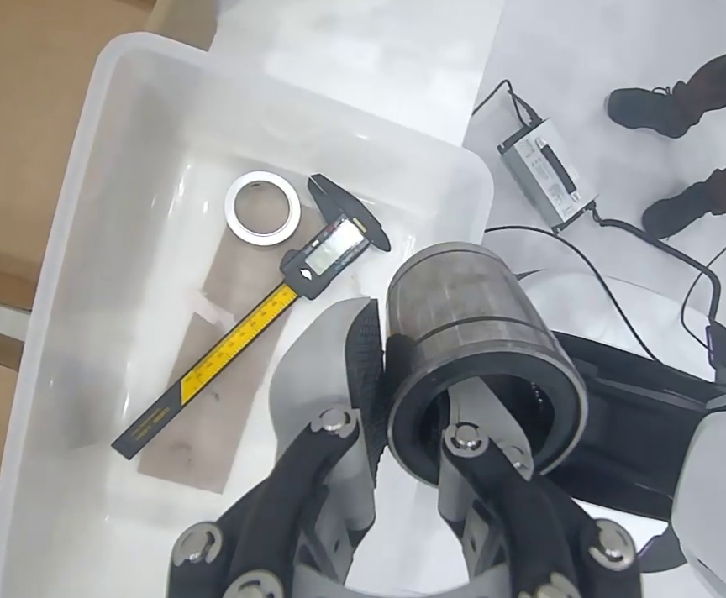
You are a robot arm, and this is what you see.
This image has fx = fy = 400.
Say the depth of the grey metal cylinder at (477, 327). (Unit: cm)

Around 10.8 cm

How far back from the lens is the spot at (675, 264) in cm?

Around 111.6 cm

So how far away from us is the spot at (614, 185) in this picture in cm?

Around 111.3 cm

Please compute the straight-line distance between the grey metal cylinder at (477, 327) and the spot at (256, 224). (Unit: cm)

Around 22.1 cm

